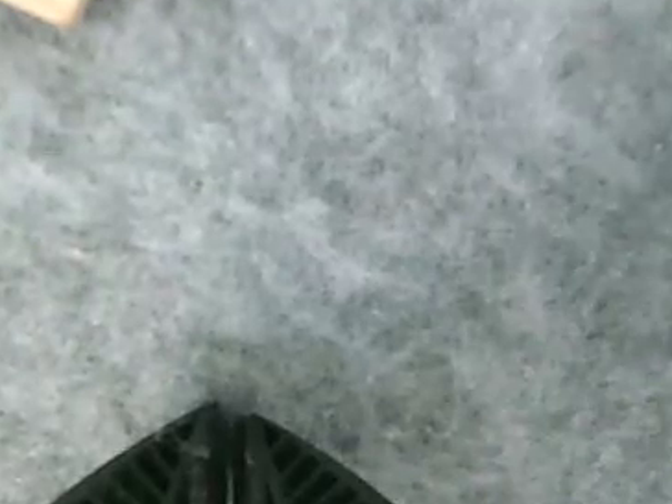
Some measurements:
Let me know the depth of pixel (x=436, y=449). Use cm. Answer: Approx. 12.1 centimetres
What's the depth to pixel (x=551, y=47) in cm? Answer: Approx. 11.1 centimetres
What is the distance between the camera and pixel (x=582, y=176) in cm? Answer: Approx. 11.5 centimetres
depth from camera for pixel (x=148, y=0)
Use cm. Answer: Approx. 10.3 centimetres
